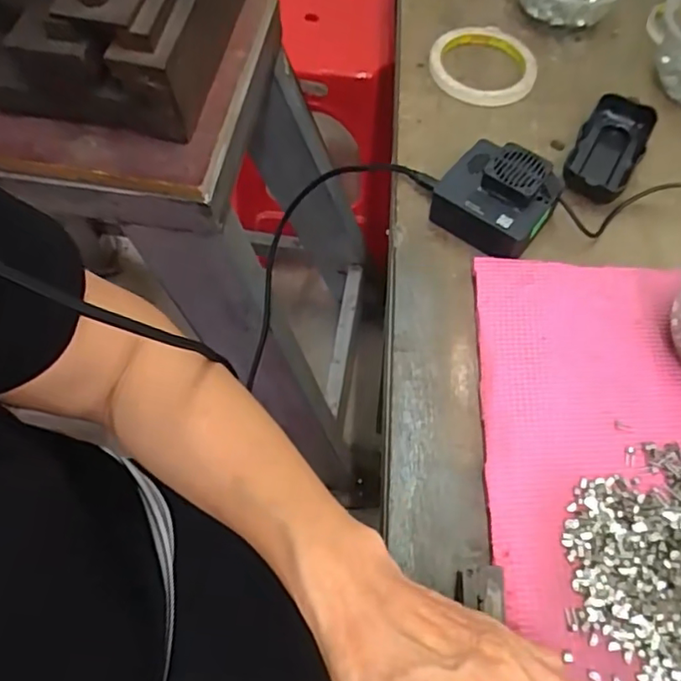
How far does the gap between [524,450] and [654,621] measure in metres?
0.114

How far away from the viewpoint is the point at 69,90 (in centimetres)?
51.1

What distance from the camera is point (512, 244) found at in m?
0.400

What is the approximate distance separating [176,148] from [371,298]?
71.9 centimetres

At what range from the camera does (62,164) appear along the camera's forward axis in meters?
0.520

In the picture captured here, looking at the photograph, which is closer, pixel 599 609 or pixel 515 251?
pixel 599 609

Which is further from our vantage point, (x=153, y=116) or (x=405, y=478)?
(x=153, y=116)

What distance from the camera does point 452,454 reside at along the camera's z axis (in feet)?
1.166

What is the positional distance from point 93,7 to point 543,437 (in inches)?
17.68

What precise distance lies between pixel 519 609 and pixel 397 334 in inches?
7.42

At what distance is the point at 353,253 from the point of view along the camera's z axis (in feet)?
3.390

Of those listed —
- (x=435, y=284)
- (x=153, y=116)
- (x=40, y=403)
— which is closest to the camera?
(x=40, y=403)

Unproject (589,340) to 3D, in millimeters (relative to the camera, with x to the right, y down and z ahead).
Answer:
(172, 0, 376)

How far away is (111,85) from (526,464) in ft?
1.434

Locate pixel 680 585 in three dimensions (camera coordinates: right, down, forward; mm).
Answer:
(185, 134, 290)

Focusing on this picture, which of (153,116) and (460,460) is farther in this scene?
(153,116)

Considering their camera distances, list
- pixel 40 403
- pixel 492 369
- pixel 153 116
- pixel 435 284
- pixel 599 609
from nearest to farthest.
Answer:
pixel 599 609 → pixel 40 403 → pixel 492 369 → pixel 435 284 → pixel 153 116

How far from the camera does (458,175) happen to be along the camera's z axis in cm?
42.3

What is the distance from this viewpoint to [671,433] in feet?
1.121

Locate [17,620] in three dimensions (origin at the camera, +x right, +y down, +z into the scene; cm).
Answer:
(-17.0, 14.9, 32.4)

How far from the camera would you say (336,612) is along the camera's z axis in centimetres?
25.1

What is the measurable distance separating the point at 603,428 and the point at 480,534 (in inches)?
4.06

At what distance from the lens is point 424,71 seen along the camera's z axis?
511mm
